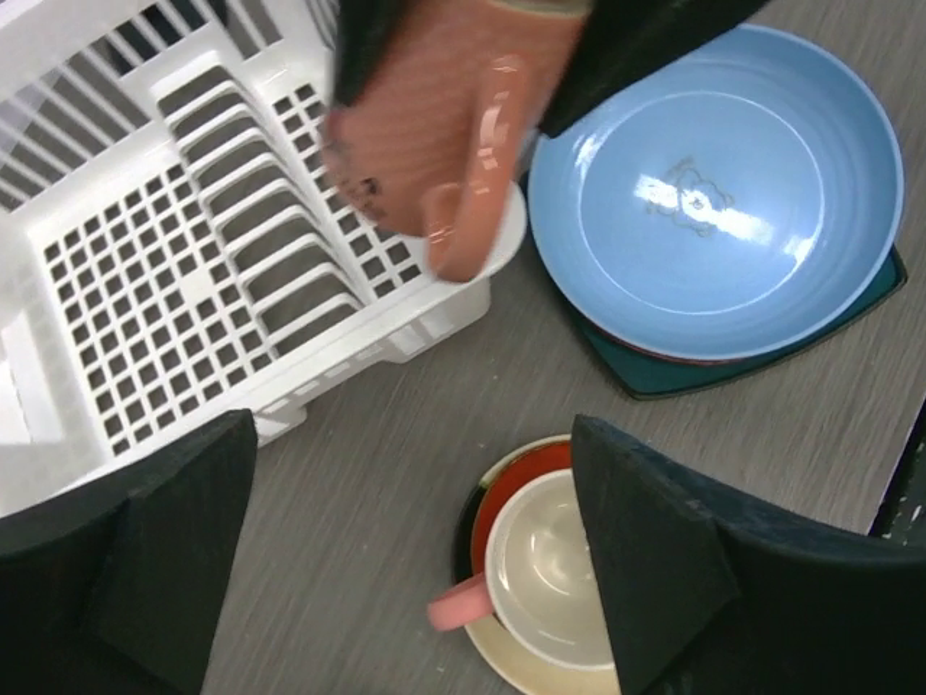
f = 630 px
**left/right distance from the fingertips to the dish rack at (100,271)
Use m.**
left: 0.248

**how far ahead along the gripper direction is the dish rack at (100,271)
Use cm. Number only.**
27.8

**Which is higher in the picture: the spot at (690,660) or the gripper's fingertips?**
the gripper's fingertips

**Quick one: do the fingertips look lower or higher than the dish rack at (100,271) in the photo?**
lower

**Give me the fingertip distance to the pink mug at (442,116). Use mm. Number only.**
85

